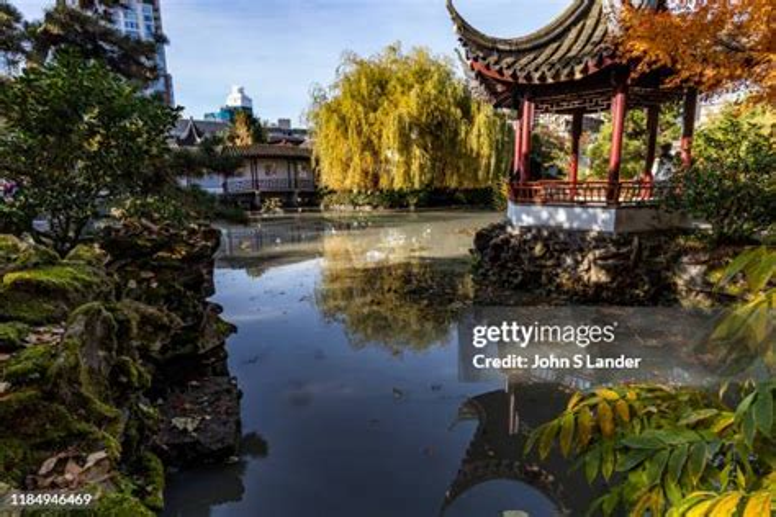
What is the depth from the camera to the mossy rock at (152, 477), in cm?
253.3
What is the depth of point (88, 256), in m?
4.035
